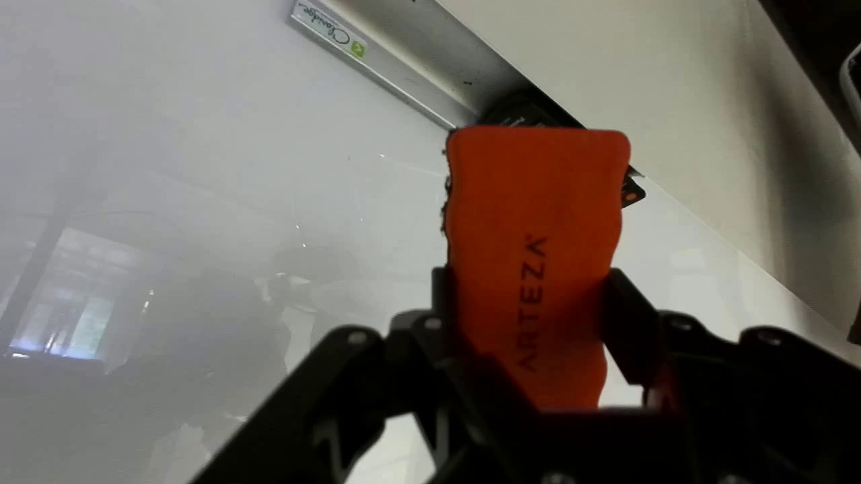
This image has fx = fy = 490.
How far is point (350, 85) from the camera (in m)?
0.328
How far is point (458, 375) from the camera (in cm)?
9.7
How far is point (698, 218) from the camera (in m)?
0.654
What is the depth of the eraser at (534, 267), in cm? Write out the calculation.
Real span ≈ 5.0 cm
Opposite edges: (448, 265), (609, 270)
Span in pixels = √((609 − 448)² + (270 − 265)²) = 161 px
Distance = focal length × real span ÷ span in pixels = 490 × 5.0 ÷ 161 = 15.2 cm
